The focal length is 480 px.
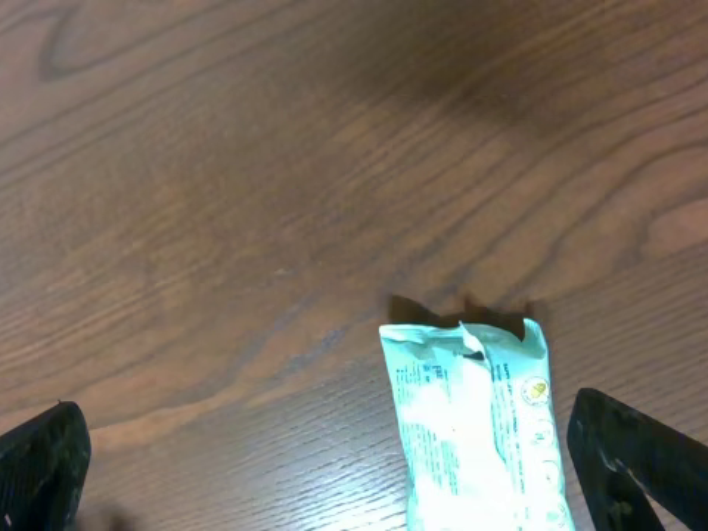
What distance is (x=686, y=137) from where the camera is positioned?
0.232 meters

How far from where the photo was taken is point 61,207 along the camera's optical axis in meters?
0.299

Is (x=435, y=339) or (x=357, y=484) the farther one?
(x=357, y=484)

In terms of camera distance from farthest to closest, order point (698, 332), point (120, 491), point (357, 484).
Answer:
point (120, 491) → point (357, 484) → point (698, 332)

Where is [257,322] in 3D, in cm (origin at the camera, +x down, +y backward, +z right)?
(3.2, -27.1, -5.6)

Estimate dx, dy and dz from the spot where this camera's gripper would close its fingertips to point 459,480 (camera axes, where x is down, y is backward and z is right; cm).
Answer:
(6.5, -13.1, 5.6)

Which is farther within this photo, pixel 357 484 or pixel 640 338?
pixel 357 484

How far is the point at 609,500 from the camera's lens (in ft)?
0.269

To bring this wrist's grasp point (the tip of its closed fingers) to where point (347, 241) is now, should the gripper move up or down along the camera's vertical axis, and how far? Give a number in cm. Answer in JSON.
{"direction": "up", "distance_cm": 4.8}

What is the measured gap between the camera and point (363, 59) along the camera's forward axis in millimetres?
263

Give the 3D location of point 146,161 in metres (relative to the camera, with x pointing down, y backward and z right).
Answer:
(-0.065, -0.287, -0.129)

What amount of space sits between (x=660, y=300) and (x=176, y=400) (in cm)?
26.1

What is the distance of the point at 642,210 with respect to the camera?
23.5cm

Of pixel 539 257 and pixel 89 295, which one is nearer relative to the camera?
pixel 539 257

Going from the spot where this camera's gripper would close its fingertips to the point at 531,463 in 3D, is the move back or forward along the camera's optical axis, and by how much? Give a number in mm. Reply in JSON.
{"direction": "forward", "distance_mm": 125}

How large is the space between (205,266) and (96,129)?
0.119 m

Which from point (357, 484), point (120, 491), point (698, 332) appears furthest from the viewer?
point (120, 491)

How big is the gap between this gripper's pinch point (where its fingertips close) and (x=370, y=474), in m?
0.180

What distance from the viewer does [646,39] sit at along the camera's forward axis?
23.7 cm

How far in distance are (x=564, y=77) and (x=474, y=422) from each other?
173 mm

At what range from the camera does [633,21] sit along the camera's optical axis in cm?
23.8

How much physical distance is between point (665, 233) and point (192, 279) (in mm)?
247

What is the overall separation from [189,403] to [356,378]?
0.337 ft

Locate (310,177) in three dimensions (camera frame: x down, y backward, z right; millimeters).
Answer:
(-49, -267, -25)

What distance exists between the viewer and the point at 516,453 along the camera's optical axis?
0.722ft

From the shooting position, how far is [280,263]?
26.9 cm

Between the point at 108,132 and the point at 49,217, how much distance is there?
0.231ft
